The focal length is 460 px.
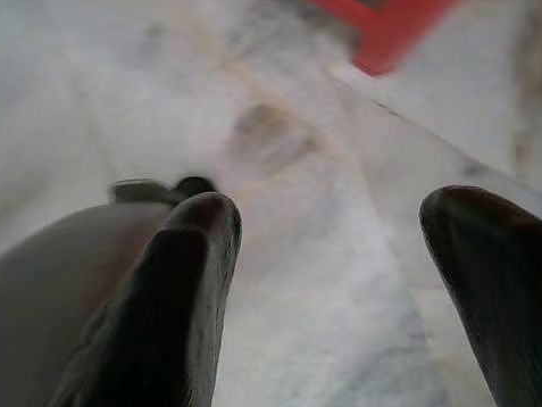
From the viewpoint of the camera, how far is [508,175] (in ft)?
2.137

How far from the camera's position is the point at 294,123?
61.0 centimetres

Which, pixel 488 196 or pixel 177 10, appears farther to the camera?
pixel 177 10

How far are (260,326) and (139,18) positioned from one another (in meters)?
0.436

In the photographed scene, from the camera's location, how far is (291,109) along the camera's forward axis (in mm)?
607

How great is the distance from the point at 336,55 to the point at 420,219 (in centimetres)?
54.1

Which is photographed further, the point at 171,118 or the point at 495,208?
the point at 171,118

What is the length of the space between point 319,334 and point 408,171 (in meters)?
0.251

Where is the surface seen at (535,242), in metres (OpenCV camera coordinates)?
(0.039, 0.006, 0.069)

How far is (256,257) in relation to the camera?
621 mm

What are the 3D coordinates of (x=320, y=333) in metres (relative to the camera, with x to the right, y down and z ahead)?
(0.067, 0.175, 0.633)

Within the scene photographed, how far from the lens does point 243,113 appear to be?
604mm

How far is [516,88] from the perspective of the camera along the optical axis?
25.22 inches

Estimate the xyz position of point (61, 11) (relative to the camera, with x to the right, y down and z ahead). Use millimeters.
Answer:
(-272, -248, 578)

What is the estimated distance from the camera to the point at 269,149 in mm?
610

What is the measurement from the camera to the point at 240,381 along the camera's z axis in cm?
63.2

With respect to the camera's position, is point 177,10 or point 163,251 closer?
point 163,251

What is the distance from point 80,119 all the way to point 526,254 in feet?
1.993

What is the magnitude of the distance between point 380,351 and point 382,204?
201 mm

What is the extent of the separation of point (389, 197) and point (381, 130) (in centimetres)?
9.1

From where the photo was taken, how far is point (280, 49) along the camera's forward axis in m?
0.598
